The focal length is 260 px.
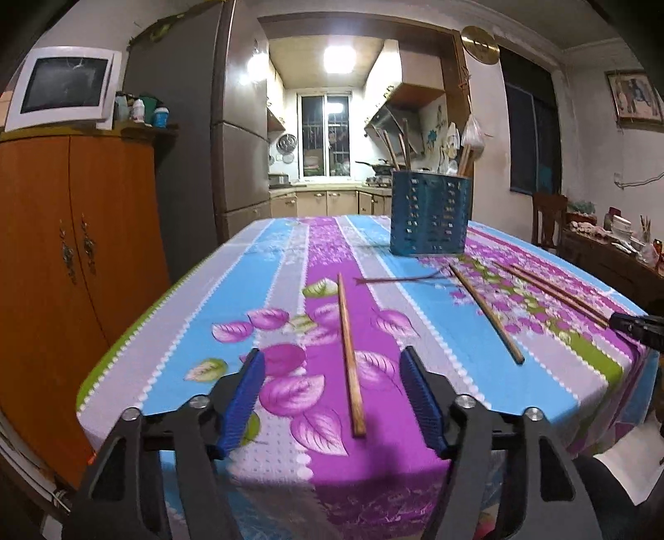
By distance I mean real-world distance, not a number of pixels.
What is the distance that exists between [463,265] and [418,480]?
0.353 m

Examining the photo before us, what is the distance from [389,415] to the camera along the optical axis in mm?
134

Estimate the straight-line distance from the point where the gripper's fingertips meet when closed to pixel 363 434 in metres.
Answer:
0.052

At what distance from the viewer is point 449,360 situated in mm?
175

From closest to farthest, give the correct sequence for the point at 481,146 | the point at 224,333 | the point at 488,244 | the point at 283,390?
1. the point at 283,390
2. the point at 224,333
3. the point at 488,244
4. the point at 481,146

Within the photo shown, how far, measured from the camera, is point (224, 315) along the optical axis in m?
0.244

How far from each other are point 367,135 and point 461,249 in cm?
348.0

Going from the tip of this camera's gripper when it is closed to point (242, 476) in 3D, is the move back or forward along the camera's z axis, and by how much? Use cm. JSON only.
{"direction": "back", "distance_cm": 3.5}

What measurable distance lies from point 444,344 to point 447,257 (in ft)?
0.849

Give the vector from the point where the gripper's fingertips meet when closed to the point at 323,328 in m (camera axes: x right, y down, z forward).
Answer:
(-0.006, 0.005, 0.093)

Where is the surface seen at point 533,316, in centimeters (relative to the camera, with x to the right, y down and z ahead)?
(22.7, 3.8, 21.9)

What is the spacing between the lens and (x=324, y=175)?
355.7cm

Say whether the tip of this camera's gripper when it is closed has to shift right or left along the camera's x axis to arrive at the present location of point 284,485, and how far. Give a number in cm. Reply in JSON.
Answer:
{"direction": "left", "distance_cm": 2.2}

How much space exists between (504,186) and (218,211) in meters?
1.823

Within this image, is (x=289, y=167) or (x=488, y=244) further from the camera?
(x=289, y=167)

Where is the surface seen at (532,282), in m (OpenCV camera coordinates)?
(0.304, -0.001, 0.299)

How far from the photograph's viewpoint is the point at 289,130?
317.1cm

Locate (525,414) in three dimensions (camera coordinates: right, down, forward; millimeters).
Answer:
(65, 44, 59)

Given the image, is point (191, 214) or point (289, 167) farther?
point (289, 167)

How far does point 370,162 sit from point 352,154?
0.297 metres

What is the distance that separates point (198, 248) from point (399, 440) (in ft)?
3.254

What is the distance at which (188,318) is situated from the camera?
237 mm

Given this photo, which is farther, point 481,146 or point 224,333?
point 481,146

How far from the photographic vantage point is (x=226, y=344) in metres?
0.199

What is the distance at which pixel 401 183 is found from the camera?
1.219 ft

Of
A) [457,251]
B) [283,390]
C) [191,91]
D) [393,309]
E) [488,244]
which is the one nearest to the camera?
[283,390]

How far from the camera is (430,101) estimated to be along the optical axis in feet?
5.666
